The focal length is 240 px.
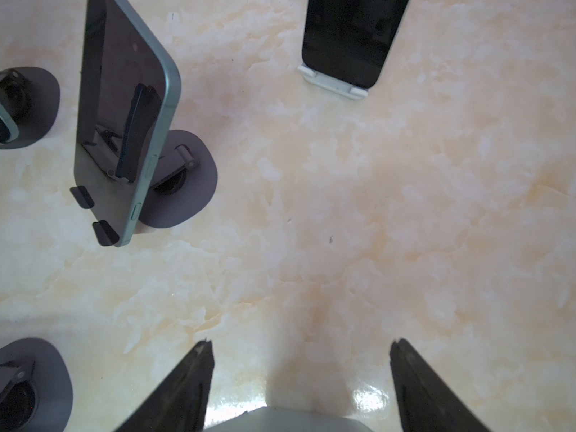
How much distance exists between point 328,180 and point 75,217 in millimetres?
227

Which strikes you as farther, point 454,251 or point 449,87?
point 449,87

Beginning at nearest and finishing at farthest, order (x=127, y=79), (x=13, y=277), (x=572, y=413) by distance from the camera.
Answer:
1. (x=127, y=79)
2. (x=572, y=413)
3. (x=13, y=277)

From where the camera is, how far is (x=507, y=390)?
17.6 cm

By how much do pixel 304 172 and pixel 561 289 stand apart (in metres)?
0.231

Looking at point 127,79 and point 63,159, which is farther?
point 63,159

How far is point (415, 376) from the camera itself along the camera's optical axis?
72 mm

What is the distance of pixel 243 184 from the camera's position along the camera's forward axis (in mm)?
219

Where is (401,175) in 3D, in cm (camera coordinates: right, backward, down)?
(10.2, -21.3, -3.4)

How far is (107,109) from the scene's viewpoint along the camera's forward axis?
0.478ft

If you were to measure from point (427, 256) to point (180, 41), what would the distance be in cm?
30.7

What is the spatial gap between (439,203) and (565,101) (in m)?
0.159

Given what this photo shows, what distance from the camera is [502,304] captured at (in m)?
0.188

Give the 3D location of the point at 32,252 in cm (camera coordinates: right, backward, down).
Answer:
(-22.0, -22.0, 2.9)

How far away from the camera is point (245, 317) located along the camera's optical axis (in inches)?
7.73

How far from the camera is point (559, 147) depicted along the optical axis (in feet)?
0.685

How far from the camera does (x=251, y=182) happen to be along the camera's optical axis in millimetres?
219

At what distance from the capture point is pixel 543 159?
208 mm

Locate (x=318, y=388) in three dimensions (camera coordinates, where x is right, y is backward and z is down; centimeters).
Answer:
(2.4, -18.3, 12.3)

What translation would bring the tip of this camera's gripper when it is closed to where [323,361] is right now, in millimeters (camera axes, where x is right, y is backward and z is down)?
(25, -92, 55)

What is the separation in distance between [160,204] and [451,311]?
25.9 centimetres

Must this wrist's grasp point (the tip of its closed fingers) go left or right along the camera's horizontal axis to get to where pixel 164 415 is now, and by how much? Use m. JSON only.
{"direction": "left", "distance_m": 0.035}

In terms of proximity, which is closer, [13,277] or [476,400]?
[476,400]

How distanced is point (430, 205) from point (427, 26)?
0.576 feet

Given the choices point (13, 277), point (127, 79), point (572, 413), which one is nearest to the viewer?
point (127, 79)

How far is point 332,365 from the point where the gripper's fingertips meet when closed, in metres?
0.112

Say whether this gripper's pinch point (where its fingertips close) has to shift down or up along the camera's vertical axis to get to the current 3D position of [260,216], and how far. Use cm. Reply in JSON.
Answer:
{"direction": "up", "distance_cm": 5.0}
